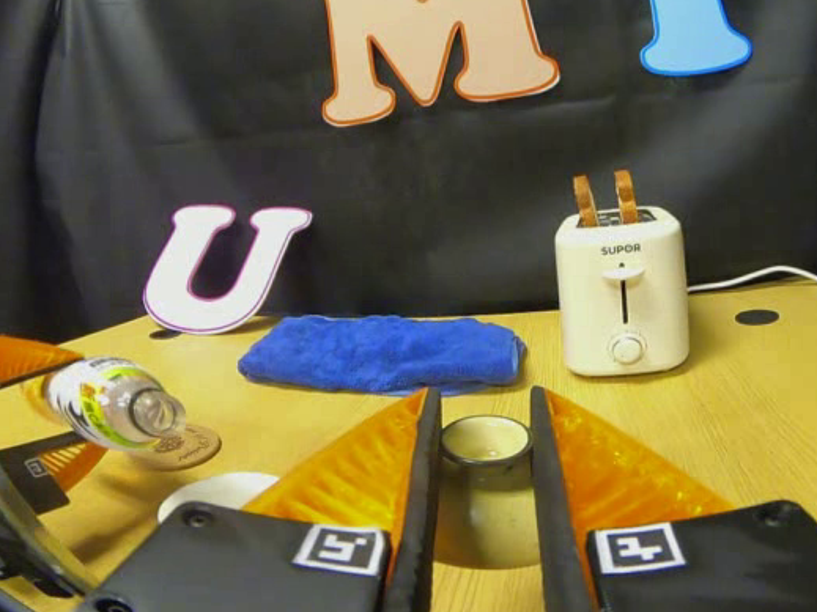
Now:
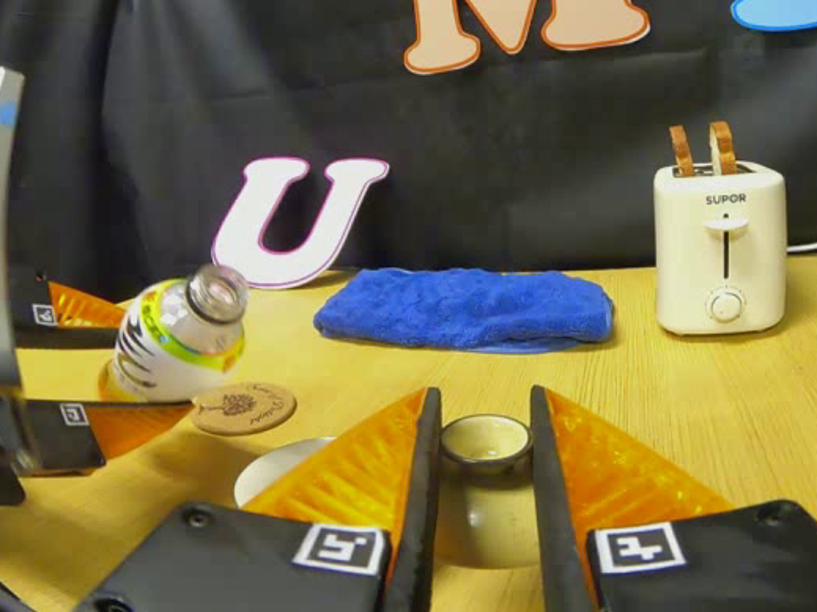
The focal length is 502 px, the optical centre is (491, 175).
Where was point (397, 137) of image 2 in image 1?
[318, 186]
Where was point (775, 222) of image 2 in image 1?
[674, 268]
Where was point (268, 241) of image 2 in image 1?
[196, 287]
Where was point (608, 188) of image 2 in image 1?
[518, 236]
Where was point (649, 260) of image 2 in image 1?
[555, 305]
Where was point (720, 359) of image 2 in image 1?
[624, 399]
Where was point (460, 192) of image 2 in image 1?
[379, 239]
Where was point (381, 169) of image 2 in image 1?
[304, 217]
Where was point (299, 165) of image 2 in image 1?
[226, 213]
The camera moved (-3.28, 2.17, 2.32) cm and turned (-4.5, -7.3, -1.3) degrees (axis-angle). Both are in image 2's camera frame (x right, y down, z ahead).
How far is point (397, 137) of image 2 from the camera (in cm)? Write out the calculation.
In image 1: (318, 186)
Lens distortion: too large to triangulate
Depth ≈ 83.6 cm
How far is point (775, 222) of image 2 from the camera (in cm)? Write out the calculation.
In image 1: (674, 268)
Lens distortion: too large to triangulate
Depth ≈ 40.0 cm
